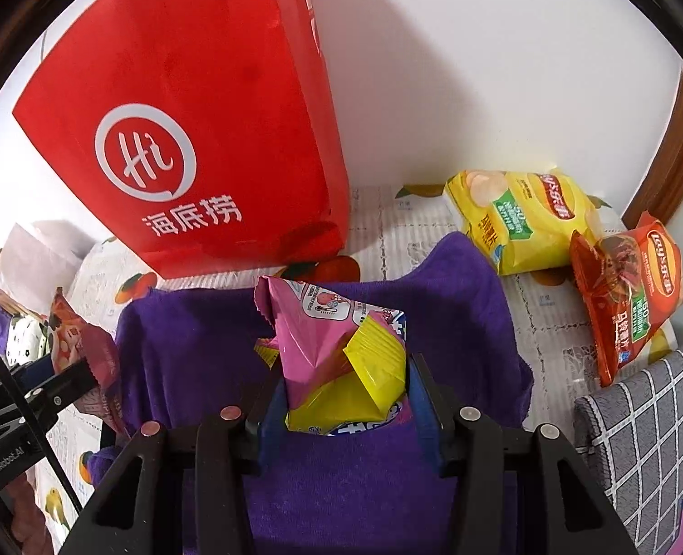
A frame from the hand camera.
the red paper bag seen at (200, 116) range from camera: 4.7 in
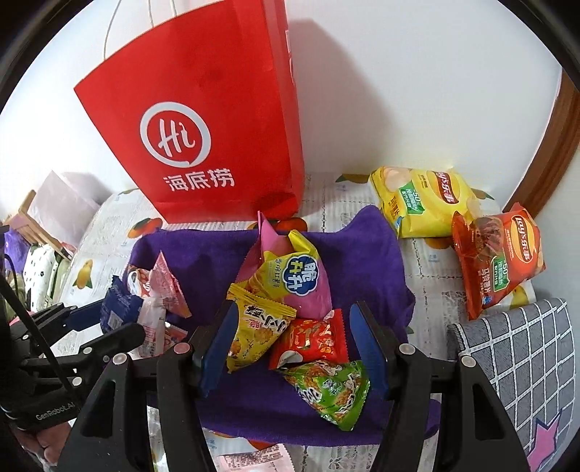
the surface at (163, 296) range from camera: 7.8 in
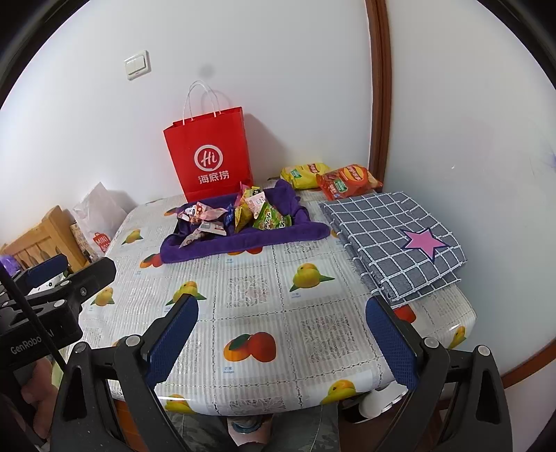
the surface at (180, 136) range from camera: 19.7 in
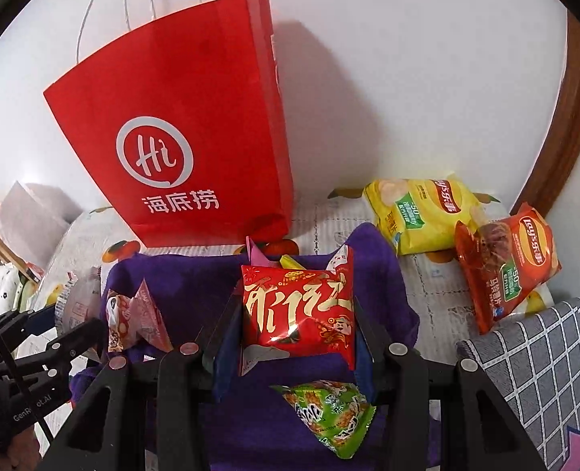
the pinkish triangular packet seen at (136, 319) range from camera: 7.7 in
